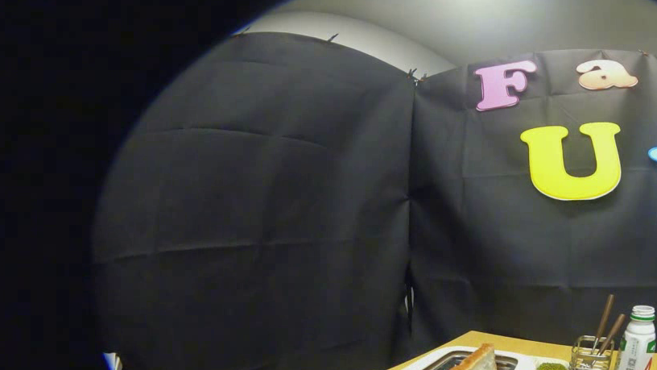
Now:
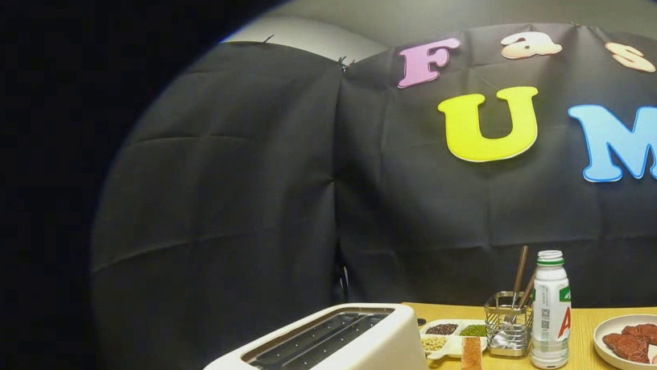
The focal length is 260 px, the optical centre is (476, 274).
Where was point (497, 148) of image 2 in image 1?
[581, 187]
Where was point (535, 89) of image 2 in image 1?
[617, 127]
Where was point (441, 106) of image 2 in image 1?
[524, 135]
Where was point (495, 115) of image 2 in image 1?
[579, 152]
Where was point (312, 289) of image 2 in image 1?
[379, 307]
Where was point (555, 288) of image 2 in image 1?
[645, 341]
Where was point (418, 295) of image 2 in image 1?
[488, 326]
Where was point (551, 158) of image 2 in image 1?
[632, 201]
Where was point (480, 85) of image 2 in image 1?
[561, 116]
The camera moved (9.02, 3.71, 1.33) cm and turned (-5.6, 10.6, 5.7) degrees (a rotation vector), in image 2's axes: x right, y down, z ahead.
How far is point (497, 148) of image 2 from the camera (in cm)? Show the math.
In image 1: (581, 187)
Lens distortion: too large to triangulate
Depth ≈ 68.3 cm
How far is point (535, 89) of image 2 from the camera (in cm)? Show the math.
In image 1: (617, 127)
Lens distortion: too large to triangulate
Depth ≈ 60.2 cm
